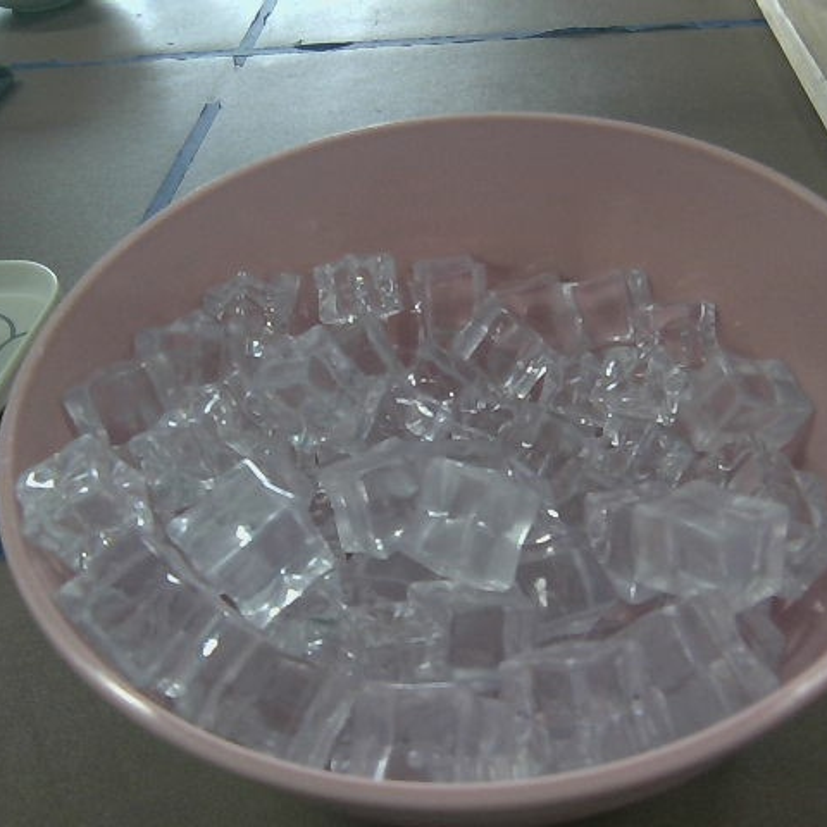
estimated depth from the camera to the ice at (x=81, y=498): 159 millimeters.
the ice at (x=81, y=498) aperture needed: 26 millimeters.
